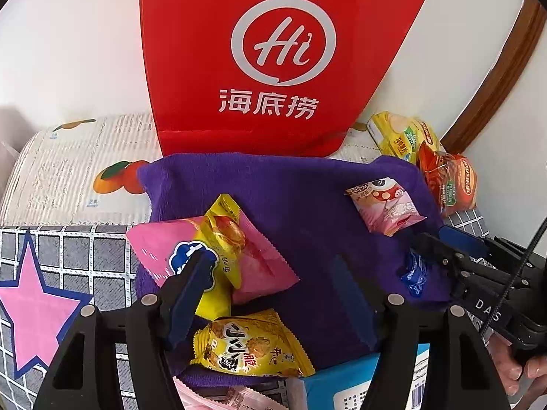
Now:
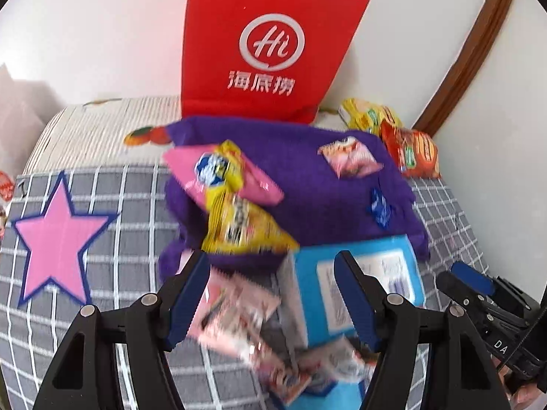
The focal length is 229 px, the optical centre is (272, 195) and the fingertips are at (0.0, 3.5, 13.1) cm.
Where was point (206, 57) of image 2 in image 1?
[181, 71]
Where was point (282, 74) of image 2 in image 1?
[301, 92]
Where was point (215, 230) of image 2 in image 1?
[205, 351]
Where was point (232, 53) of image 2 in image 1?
[222, 63]
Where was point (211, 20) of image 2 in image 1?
[181, 14]
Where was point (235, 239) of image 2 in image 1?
[230, 368]
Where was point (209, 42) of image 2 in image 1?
[182, 49]
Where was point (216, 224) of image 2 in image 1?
[204, 347]
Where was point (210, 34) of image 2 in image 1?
[183, 36]
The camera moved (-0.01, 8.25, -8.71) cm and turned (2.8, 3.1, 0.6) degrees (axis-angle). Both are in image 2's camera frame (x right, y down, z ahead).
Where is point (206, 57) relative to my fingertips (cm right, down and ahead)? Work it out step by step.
Same point in image 1: (181, 71)
Lens distortion: noticeable, but triangulation still works here
With the camera's turn undone = (181, 71) rotated by (-2.8, -3.1, -0.6) degrees = (168, 83)
Shift in x = 168 - 206 = -38 px
Pixels from centre = 168 - 272 = -104 px
Depth = (focal length · move right - pixels from centre · move ahead) / shift = (229 · (-0.01) - (-104) · (-8.71)) / (-38) = (-2.29 - 905.84) / (-38) = -908.13 / (-38) = 23.9 cm
Right of the camera ≈ -8.2 cm
Down from the camera ≈ -17.1 cm
Offset = (right, down, depth) - fingertips = (-8.2, -17.1, 23.9) - (0.0, 3.5, 13.1) = (-8.2, -20.6, 10.8) cm
Between the fingers? no
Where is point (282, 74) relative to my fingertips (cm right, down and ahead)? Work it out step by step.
Same point in image 1: (301, 92)
Lens distortion: too large to triangulate
Depth ≈ 28.9 cm
Right of the camera ≈ 1.5 cm
Down from the camera ≈ -16.9 cm
Offset = (right, down, depth) - fingertips = (1.5, -16.9, 28.9) - (0.0, 3.5, 13.1) = (1.5, -20.4, 15.8) cm
Between the fingers? no
